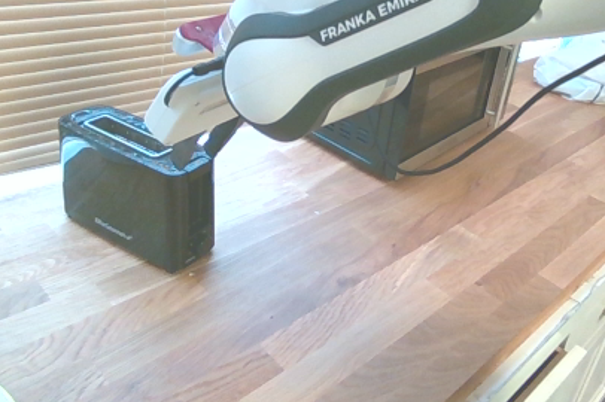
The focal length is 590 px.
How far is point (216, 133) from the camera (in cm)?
71.4
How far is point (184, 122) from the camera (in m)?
0.565
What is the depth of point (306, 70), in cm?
41.7
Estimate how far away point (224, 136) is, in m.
0.709
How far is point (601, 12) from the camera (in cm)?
36.6
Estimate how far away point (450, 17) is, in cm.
36.7
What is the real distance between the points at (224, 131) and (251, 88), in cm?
29.0
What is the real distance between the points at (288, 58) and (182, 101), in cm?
17.3
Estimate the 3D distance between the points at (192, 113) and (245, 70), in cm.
15.5
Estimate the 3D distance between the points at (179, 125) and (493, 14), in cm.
33.8
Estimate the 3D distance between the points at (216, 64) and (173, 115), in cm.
6.2
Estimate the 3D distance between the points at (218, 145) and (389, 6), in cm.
40.8
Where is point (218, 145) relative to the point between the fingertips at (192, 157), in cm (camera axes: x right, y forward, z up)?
2.8, 0.8, 1.4
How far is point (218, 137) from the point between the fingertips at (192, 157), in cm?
3.8
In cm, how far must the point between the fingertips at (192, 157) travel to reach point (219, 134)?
4.2
